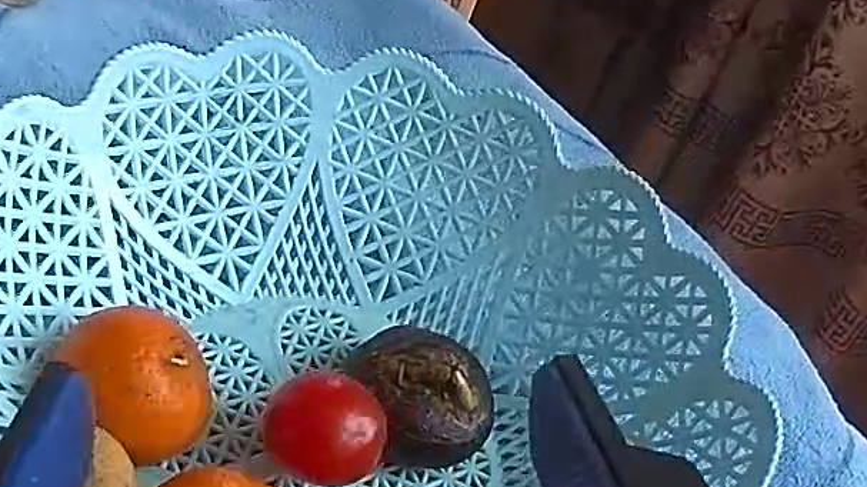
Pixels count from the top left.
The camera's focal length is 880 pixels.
Turning the picture 90 degrees anticlockwise into portrait, which half would hold the light blue lattice basket at pixel (300, 207), the bottom or top?
1. bottom
2. top
1
Moving sideways at a steady speed, the light blue lattice basket at pixel (300, 207) would exit the picture slowest by heading which way, right or left?
1. left
2. right
2
